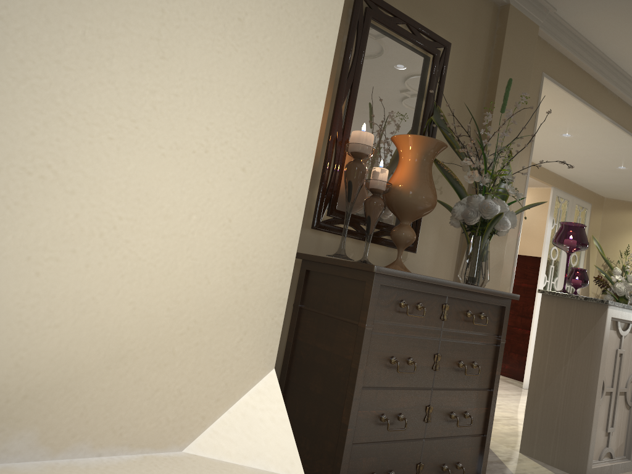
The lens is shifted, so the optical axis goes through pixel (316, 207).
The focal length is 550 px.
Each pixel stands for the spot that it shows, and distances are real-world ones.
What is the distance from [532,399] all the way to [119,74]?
3035 mm

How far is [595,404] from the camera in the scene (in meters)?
2.67

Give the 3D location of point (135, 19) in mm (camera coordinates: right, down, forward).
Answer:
(-135, -141, 410)

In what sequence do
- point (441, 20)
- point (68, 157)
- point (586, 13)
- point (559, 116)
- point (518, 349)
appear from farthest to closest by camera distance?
1. point (518, 349)
2. point (559, 116)
3. point (586, 13)
4. point (441, 20)
5. point (68, 157)

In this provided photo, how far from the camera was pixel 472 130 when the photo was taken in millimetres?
2720

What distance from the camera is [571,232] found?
291 centimetres

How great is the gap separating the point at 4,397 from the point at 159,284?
13 cm

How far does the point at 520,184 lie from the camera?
9.84 ft

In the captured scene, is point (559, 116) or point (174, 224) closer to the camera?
point (174, 224)

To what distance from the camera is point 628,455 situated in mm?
2953

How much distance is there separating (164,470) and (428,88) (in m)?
2.27

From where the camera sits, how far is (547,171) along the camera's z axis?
204 inches

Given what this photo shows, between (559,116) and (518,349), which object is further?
(518,349)

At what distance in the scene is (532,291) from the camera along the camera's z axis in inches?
222

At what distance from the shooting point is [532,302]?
561 centimetres

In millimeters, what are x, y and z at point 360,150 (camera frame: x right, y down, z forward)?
(159, -202, 1947)

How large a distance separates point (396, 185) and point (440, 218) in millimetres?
585

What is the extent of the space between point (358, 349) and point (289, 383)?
38 cm

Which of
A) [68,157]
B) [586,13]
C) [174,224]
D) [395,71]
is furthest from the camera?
[586,13]

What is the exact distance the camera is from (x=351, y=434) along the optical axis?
5.48ft

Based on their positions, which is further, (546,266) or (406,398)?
(546,266)

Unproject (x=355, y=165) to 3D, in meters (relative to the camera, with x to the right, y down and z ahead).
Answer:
(0.14, -0.15, 1.95)

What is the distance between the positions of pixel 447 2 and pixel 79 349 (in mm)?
2549
